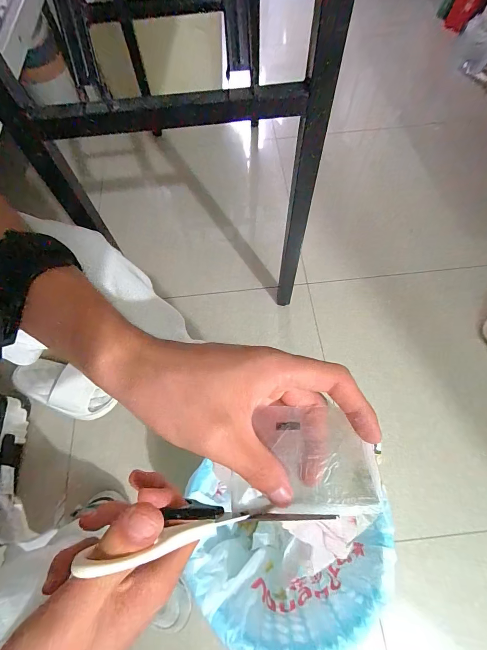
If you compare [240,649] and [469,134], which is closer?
[240,649]

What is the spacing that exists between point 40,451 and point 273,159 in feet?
3.958

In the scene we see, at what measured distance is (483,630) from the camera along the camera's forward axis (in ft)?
1.924

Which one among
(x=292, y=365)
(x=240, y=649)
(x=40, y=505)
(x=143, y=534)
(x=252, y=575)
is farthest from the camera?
(x=40, y=505)

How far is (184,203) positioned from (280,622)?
1029mm

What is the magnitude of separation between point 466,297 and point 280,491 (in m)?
0.866

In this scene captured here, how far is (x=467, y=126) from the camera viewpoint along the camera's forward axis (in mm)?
1228

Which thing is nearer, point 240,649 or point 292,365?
point 292,365

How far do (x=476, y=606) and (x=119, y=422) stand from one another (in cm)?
80.3

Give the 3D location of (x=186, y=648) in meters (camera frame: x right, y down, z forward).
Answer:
(-0.104, 0.593, 0.578)

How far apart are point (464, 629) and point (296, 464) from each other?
28.61 inches

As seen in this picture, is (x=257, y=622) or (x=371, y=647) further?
(x=371, y=647)

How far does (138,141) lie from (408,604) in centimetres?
135.0

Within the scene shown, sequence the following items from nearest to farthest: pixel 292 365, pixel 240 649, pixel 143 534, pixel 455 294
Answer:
pixel 143 534 < pixel 292 365 < pixel 240 649 < pixel 455 294

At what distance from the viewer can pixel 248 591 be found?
0.440 metres

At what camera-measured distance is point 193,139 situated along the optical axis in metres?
1.062

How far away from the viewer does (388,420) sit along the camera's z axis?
71.6cm

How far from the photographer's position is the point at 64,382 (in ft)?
2.317

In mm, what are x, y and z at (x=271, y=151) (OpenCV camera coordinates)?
(105, -656, 1189)

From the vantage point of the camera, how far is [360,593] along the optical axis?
41.7 cm

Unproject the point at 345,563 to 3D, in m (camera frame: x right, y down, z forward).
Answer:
(0.143, 0.334, 0.441)

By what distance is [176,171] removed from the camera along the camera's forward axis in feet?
3.364

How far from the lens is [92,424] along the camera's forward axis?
0.736 m
